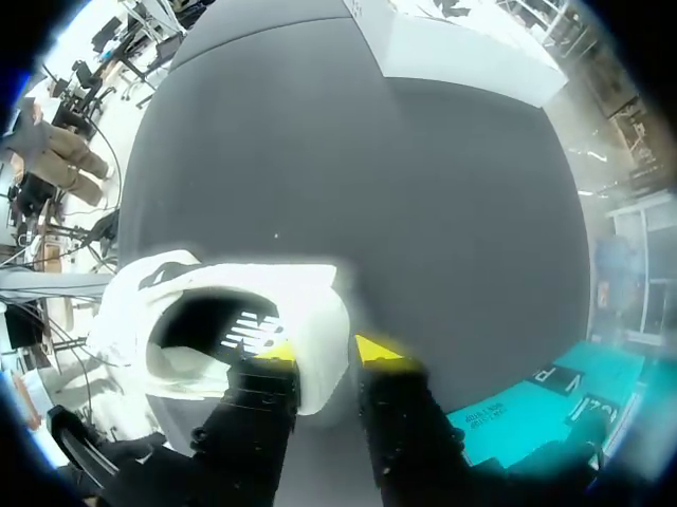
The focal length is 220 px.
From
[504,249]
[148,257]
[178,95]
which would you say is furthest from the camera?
[178,95]

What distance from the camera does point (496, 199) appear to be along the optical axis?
0.594 feet

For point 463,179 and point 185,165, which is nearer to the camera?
point 463,179

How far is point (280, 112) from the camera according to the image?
204mm

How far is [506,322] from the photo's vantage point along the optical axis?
173 mm

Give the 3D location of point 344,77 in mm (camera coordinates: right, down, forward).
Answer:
(15, -211, 201)

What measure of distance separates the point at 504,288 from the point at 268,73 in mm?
377

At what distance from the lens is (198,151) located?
20.9cm

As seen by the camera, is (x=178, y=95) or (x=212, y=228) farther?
(x=178, y=95)

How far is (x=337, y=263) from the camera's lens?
0.190 meters

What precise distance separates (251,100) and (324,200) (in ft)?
0.542

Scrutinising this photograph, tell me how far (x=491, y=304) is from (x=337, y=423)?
0.637 feet

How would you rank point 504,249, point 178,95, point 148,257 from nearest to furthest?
point 504,249
point 148,257
point 178,95

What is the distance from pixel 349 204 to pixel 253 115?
0.511 ft

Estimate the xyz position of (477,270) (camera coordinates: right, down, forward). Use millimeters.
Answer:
(138, 14, 179)

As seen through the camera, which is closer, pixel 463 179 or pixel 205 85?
pixel 463 179

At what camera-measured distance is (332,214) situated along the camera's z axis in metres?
0.192

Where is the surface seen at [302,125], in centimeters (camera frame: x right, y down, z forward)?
(-3.1, -13.5, 20.0)

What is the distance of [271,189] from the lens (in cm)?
19.8

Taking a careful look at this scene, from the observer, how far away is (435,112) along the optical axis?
0.191 meters

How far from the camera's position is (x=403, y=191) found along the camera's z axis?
0.619 ft

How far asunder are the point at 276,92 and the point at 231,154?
0.313 ft

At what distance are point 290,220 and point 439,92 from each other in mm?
235
